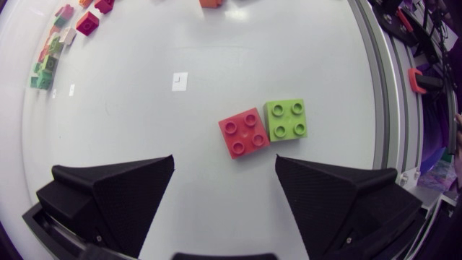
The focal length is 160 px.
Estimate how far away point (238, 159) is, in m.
0.140
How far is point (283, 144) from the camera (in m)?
0.137
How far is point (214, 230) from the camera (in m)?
0.136
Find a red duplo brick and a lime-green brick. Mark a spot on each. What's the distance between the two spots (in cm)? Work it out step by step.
Red duplo brick: pixel (245, 133), depth ≈ 12.2 cm
Lime-green brick: pixel (284, 118), depth ≈ 12.0 cm
Gap across the image ≈ 3.2 cm
Depth gap = 12.2 - 12.0 = 0.2 cm
Straight-line distance = √(gap across the image² + depth gap²) = √(3.2² + 0.2²) = 3.2 cm
